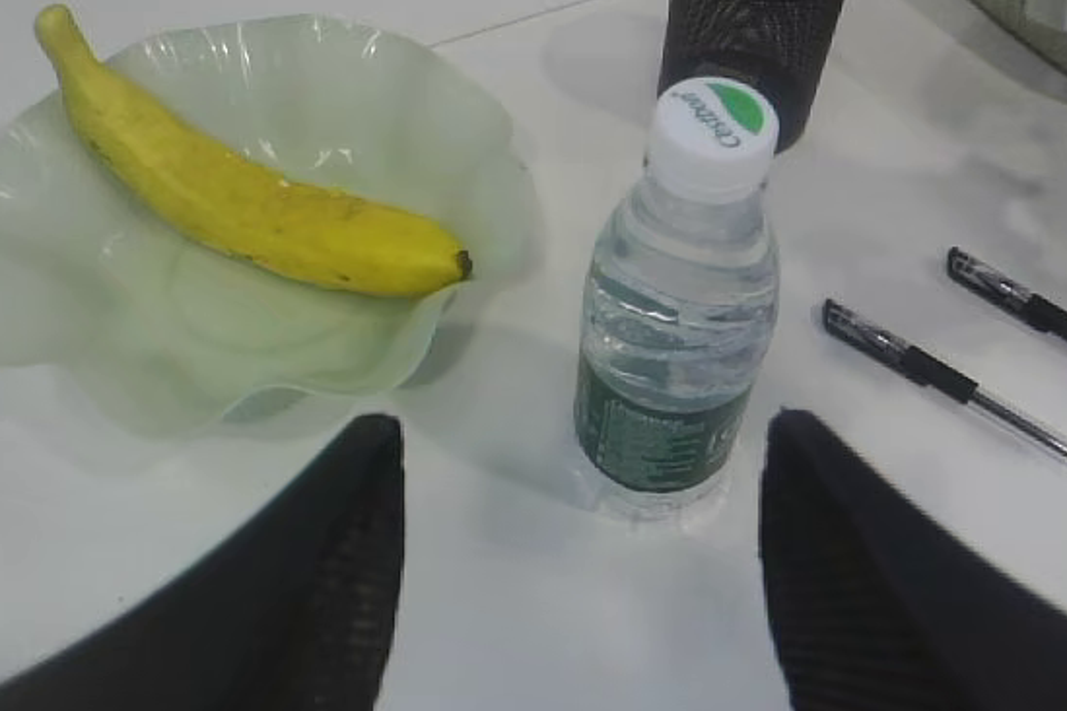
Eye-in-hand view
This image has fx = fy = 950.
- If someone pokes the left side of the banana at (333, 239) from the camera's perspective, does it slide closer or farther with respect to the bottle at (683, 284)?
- Closer.
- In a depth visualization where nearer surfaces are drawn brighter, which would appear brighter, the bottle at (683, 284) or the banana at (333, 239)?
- The bottle.
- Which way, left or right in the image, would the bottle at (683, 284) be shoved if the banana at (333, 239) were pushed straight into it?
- Right.
